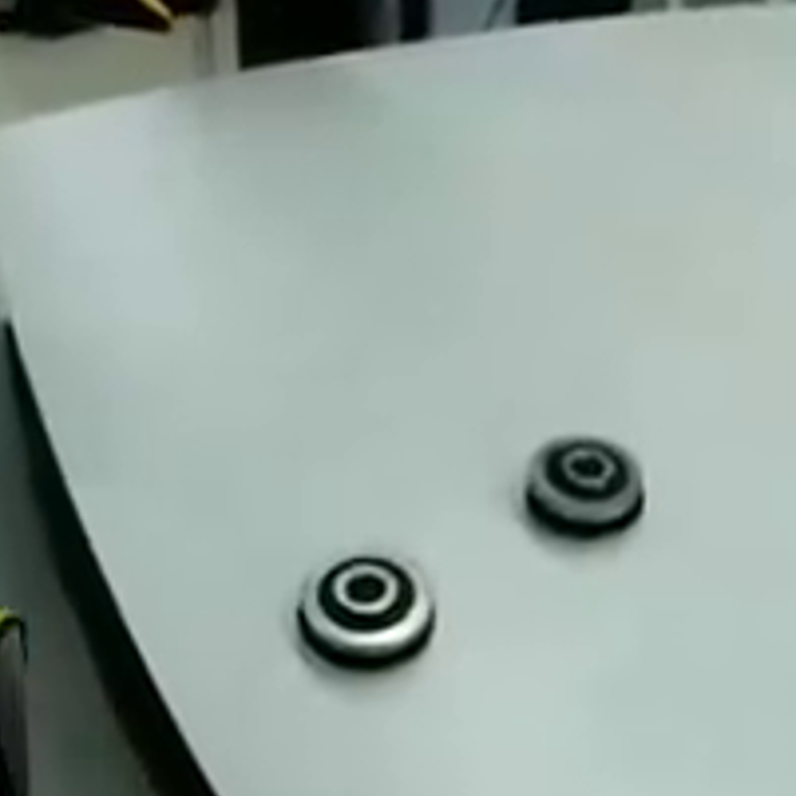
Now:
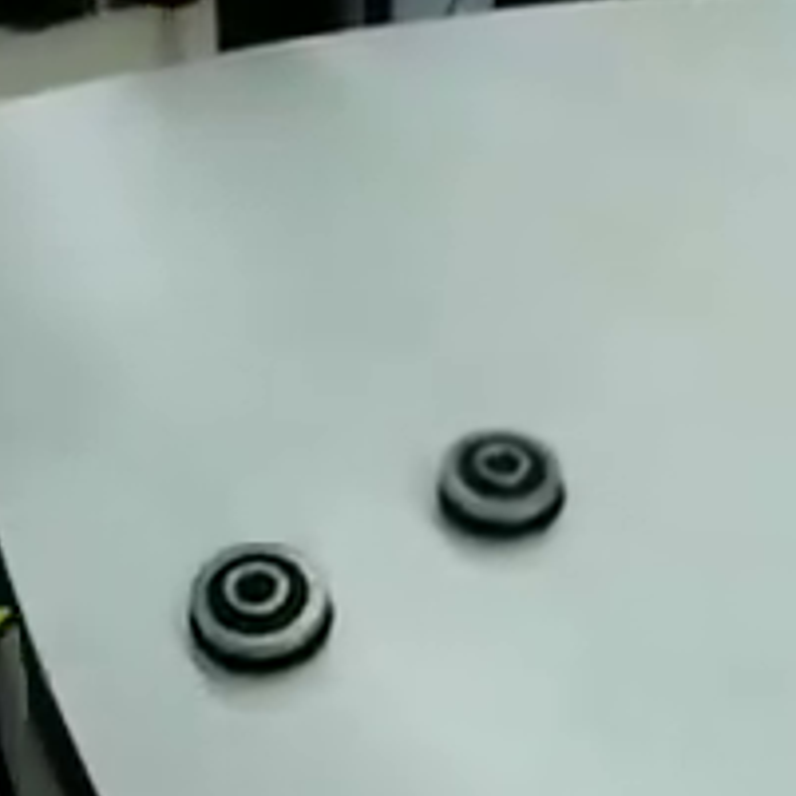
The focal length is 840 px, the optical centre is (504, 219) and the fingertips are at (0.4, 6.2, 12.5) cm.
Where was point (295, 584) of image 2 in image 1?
[401, 586]
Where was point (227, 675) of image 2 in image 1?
[338, 672]
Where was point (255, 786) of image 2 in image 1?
[370, 781]
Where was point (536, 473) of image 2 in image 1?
[619, 476]
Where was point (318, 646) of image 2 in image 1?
[423, 645]
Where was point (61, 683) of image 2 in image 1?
[173, 683]
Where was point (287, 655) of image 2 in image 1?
[394, 653]
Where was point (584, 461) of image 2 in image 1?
[655, 466]
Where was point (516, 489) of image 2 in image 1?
[601, 491]
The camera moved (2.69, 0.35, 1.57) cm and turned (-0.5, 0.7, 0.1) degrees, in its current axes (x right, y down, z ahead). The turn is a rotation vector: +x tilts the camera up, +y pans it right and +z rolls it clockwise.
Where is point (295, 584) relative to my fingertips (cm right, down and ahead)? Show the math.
Match in image 1: (401, 586)
Lens distortion: too large to triangulate
Estimated depth ~ 22.9 cm
Right of the camera ~ -6.3 cm
Down from the camera ~ 10.9 cm
Offset = (right, down, depth) - fingertips = (-6.3, 10.9, 22.9) - (0.4, 6.2, 12.5) = (-6.7, 4.7, 10.4) cm
Would the fingertips close on that exact spot? no
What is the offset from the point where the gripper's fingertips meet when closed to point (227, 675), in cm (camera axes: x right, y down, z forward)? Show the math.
Match in image 1: (338, 672)
Lens distortion: too large to triangulate
Estimated depth ~ 21.4 cm
Right of the camera ~ -8.2 cm
Down from the camera ~ 13.6 cm
Offset = (right, down, depth) - fingertips = (-8.2, 13.6, 21.4) - (0.4, 6.2, 12.5) = (-8.6, 7.4, 8.9) cm
Would the fingertips close on that exact spot? no
